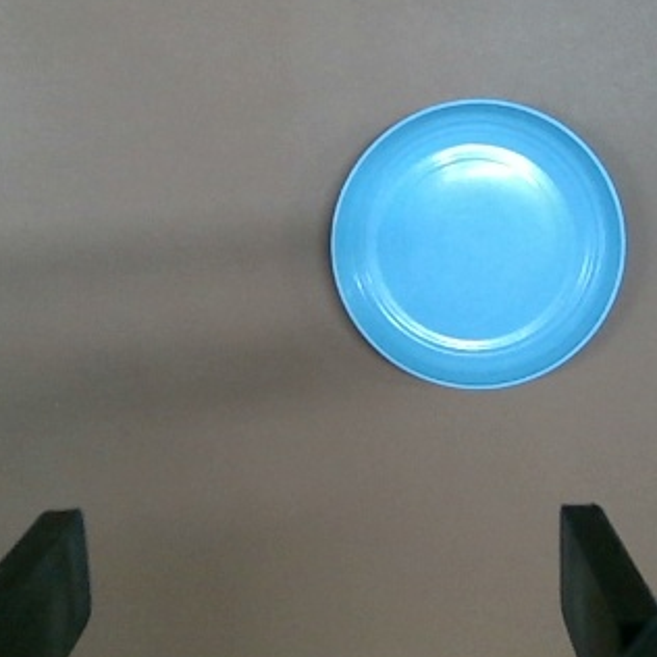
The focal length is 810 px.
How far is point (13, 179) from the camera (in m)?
0.580
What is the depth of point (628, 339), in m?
0.567
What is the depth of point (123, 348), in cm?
58.9
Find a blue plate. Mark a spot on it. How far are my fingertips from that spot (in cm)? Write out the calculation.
Where the fingertips would meet: pixel (325, 518), depth ≈ 16.4 cm
Blue plate: pixel (479, 221), depth ≈ 55.8 cm
Forward = object depth - fingertip depth = 55.8 - 16.4 = 39.4 cm
Right of the fingertips ≈ 8.0 cm
Down from the fingertips ≈ -6.3 cm
Straight-line distance = sqrt(forward^2 + right^2 + down^2) = sqrt(39.4^2 + 8.0^2 + (-6.3)^2) = 40.7 cm
